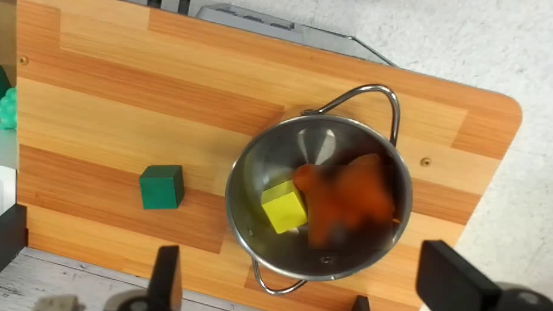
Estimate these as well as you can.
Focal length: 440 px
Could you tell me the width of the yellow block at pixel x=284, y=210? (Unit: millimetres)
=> About 30 mm
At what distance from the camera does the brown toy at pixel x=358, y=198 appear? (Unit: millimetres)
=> About 323 mm
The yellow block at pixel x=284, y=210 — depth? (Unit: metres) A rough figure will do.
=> About 0.34 m
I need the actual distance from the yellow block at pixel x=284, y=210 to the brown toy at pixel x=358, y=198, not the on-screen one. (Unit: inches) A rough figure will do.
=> About 2 in
